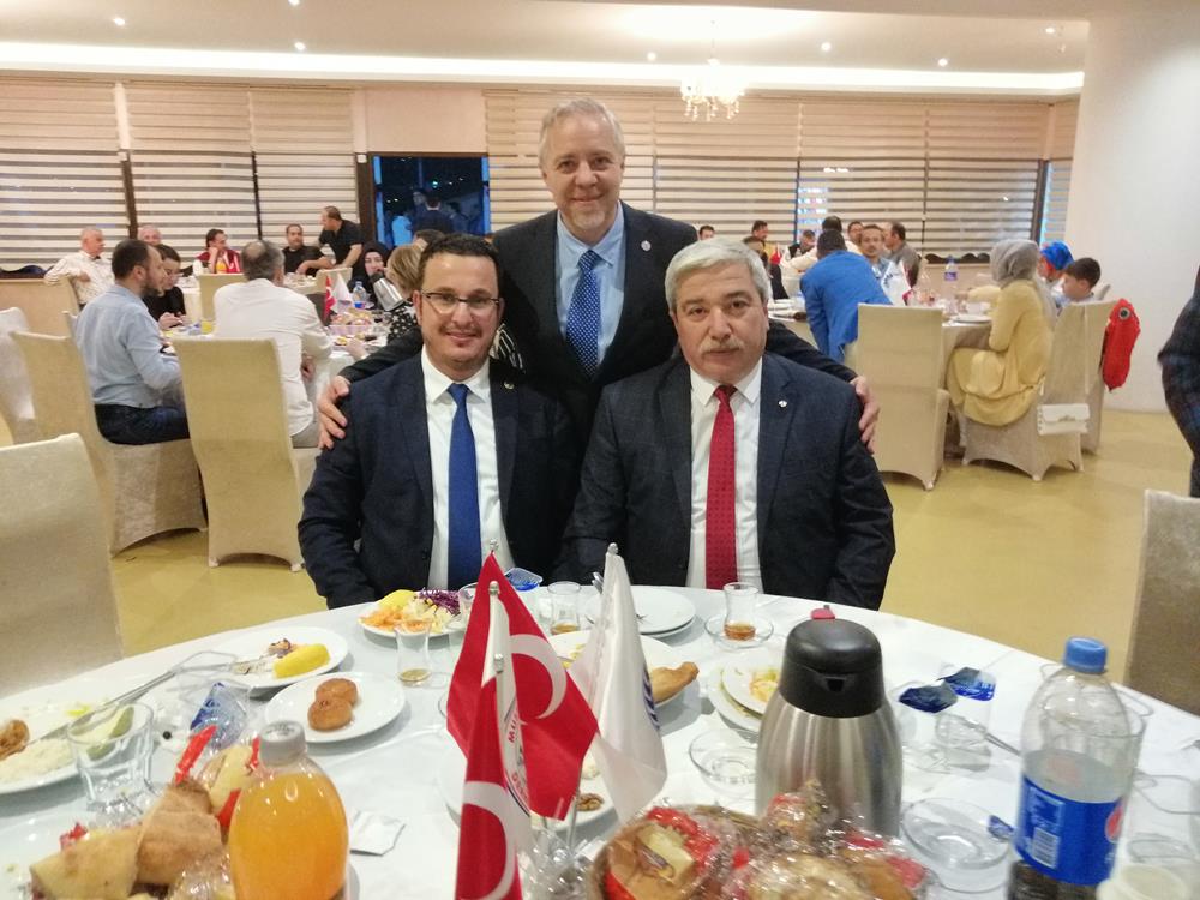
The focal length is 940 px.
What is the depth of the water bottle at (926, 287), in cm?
663.9
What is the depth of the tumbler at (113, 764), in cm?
100.0
